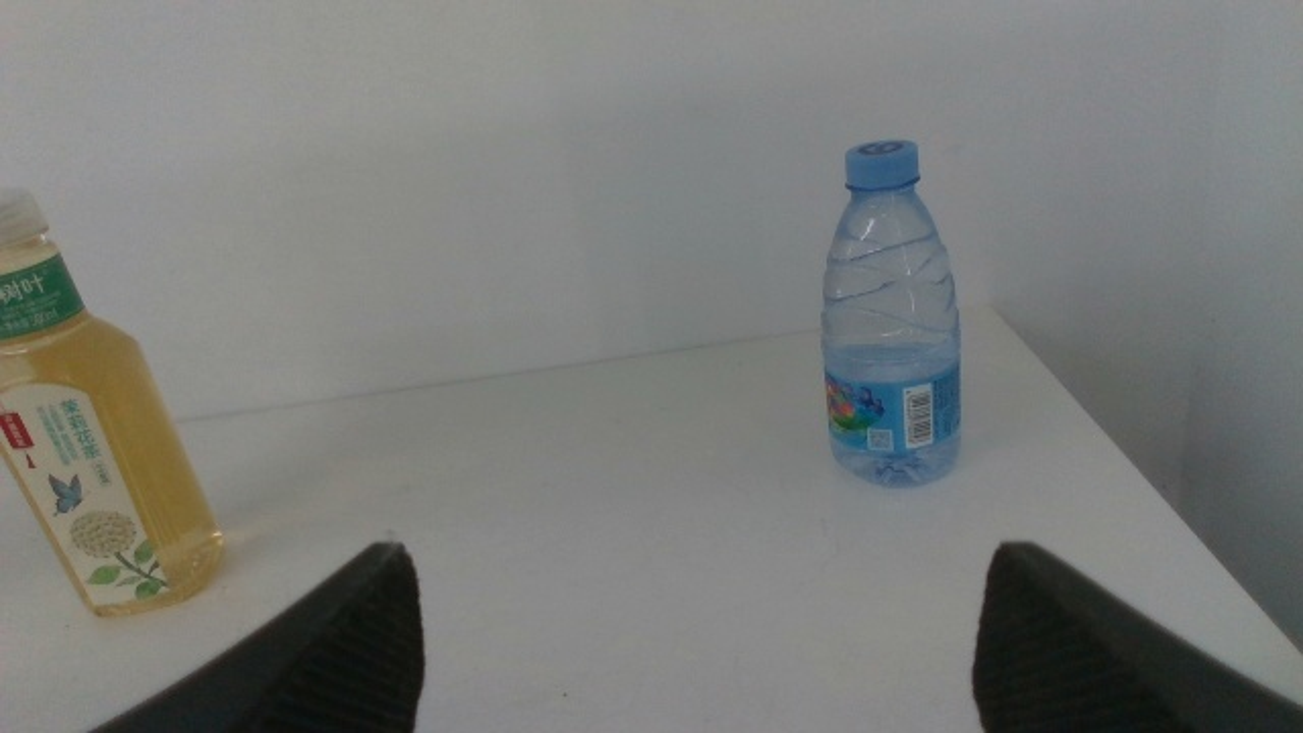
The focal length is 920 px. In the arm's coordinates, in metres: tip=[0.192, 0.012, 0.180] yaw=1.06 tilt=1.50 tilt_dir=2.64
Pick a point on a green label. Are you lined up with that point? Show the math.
Green label: at (37, 292)
Spot straight below the gripper: below the image
Gap right in the image ≈ -0.280 m
Gap up in the image ≈ 0.280 m
Image right, in the arm's axes = (cos(yaw), sin(yaw)) = (cos(1.06), sin(1.06)) = (0.489, 0.872)
Image up, in the arm's axes = (-sin(yaw), cos(yaw)) = (-0.872, 0.489)
Move = gap right × image right + gap up × image up = -0.280 × (0.489, 0.872) + 0.280 × (-0.872, 0.489) = (-0.381, -0.107) m
Target = tip + move = (0.192, 0.012) + (-0.381, -0.107) = (-0.189, -0.095) m
Distance to move = √((-0.381)² + (-0.107)²) = 0.396 m
Lined up (within 0.02 m)? 0.396 ≥ 0.02, so no
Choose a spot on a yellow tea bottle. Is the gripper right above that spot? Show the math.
Yellow tea bottle: at (96, 461)
Spot straight below the gripper: below the image
Gap right in the image ≈ -0.277 m
Gap up in the image ≈ 0.272 m
Image right, in the arm's axes = (cos(yaw), sin(yaw)) = (cos(1.06), sin(1.06)) = (0.489, 0.872)
Image up, in the arm's axes = (-sin(yaw), cos(yaw)) = (-0.872, 0.489)
Move = gap right × image right + gap up × image up = -0.277 × (0.489, 0.872) + 0.272 × (-0.872, 0.489) = (-0.373, -0.109) m
Target = tip + move = (0.192, 0.012) + (-0.373, -0.109) = (-0.181, -0.097) m
Distance to move = √((-0.373)² + (-0.109)²) = 0.389 m
Lined up (within 0.02 m)? 0.389 ≥ 0.02, so no
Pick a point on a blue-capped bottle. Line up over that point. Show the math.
Blue-capped bottle: at (888, 282)
Spot straight below the gripper: below the image
Gap right in the image ≈ 0.089 m
Gap up in the image ≈ 0.292 m
Image right, in the arm's axes = (cos(yaw), sin(yaw)) = (cos(1.06), sin(1.06)) = (0.489, 0.872)
Image up, in the arm's axes = (-sin(yaw), cos(yaw)) = (-0.872, 0.489)
Move = gap right × image right + gap up × image up = 0.089 × (0.489, 0.872) + 0.292 × (-0.872, 0.489) = (-0.211, 0.220) m
Target = tip + move = (0.192, 0.012) + (-0.211, 0.220) = (-0.019, 0.232) m
Distance to move = √((-0.211)² + 0.220²) = 0.305 m
Lined up already (within 0.02 m)? 0.305 ≥ 0.02, so no
